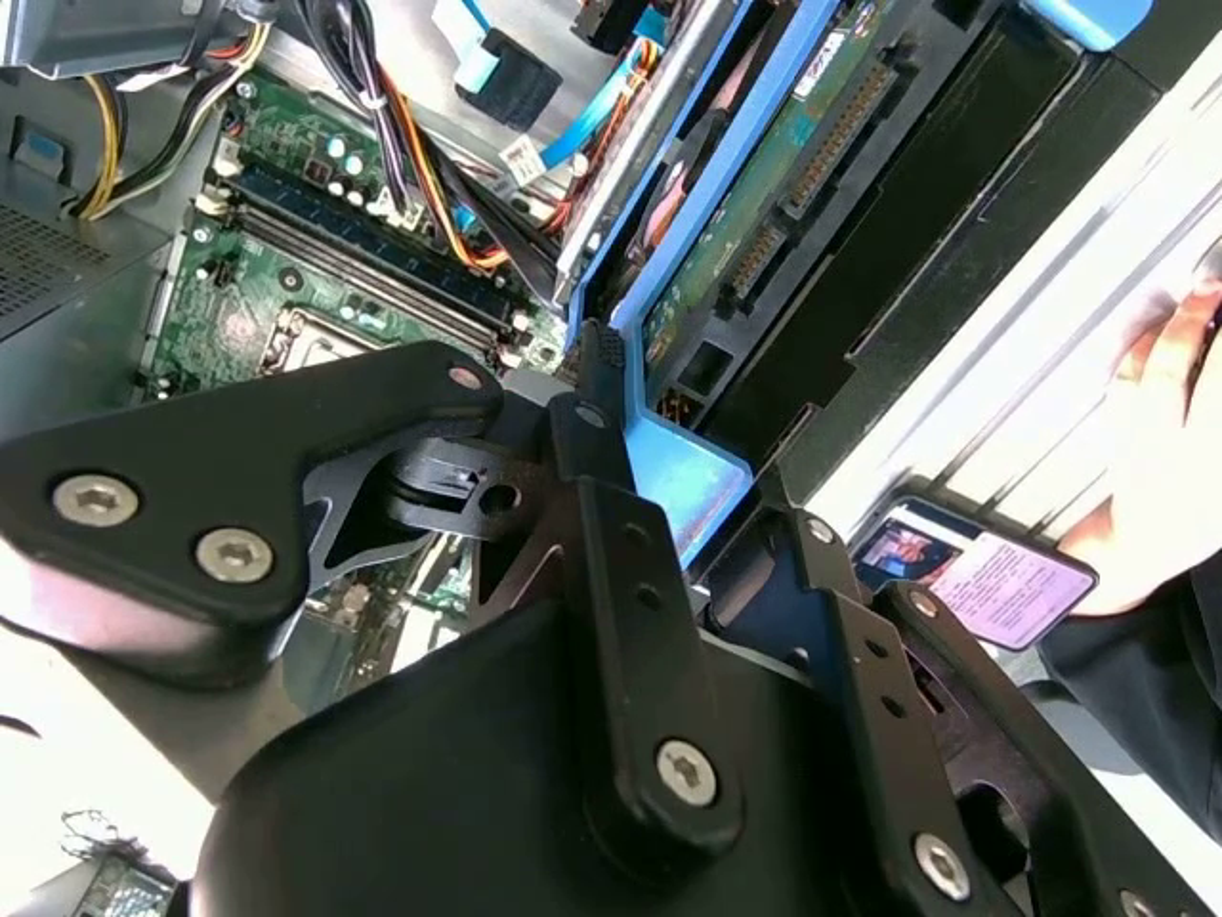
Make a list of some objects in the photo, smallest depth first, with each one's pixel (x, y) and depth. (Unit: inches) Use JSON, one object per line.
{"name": "black cable bundle", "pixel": [340, 31], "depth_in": 10.1}
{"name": "blue ribbon cable", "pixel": [602, 106], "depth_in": 11.1}
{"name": "black cable bundle", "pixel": [201, 88], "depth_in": 12.4}
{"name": "green circuit board", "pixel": [310, 138], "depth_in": 13.0}
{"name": "green circuit board", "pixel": [231, 291], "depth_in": 14.6}
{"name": "green circuit board", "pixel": [451, 598], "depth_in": 18.7}

